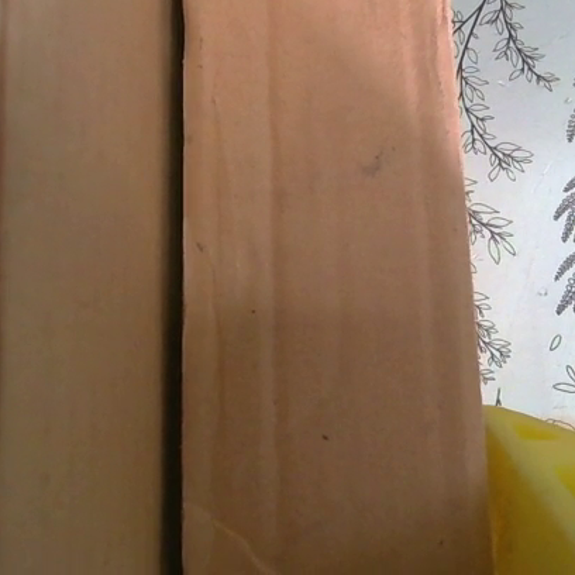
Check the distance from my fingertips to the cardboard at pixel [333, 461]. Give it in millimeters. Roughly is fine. 28 mm
